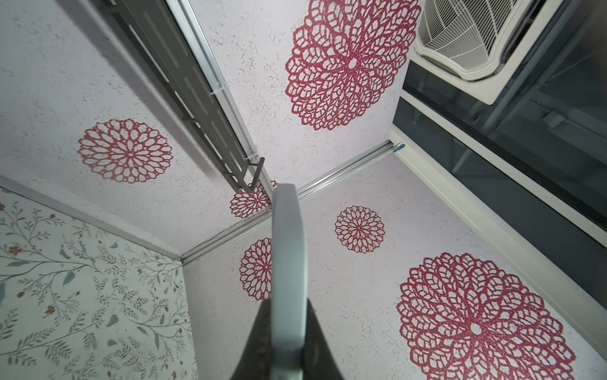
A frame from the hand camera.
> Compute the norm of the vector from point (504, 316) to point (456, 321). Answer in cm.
About 11.8 cm.
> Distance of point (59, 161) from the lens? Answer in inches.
About 16.9 in.
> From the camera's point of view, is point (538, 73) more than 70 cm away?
Yes.
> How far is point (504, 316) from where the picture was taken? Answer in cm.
About 57.0 cm.
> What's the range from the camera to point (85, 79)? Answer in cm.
About 36.2 cm.
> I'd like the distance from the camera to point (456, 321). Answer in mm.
About 586 mm.
